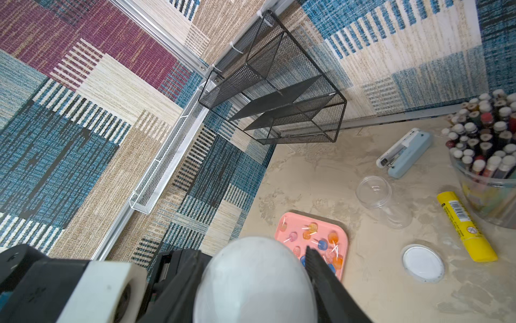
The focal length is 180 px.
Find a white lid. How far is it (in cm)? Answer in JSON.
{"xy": [423, 265], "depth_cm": 30.6}
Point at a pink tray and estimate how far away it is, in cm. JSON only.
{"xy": [296, 221], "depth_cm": 53.8}
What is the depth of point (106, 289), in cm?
8.4
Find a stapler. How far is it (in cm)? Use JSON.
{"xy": [402, 155], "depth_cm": 38.6}
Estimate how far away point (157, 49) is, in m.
0.618
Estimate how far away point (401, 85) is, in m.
0.420
